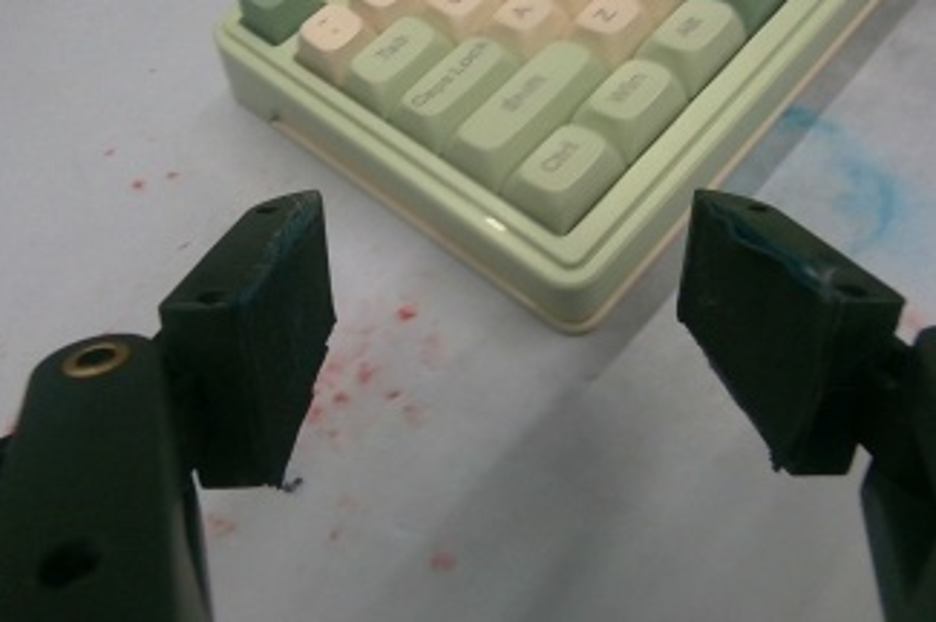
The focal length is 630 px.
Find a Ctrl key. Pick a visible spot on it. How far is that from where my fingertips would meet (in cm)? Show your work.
Where the fingertips would meet: at (503, 250), depth ≈ 10.8 cm
Ctrl key: at (571, 171), depth ≈ 13.1 cm
Forward = object depth - fingertip depth = 13.1 - 10.8 = 2.3 cm
Right of the fingertips ≈ 1.5 cm
Down from the fingertips ≈ -1.8 cm
Total distance = √(forward² + right² + down²) = √(2.3² + 1.5² + (-1.8)²) = 3.3 cm
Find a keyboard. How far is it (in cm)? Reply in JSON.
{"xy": [537, 79], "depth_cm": 14.5}
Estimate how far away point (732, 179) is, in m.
0.15
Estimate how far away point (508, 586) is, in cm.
12.1
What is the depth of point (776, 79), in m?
0.14
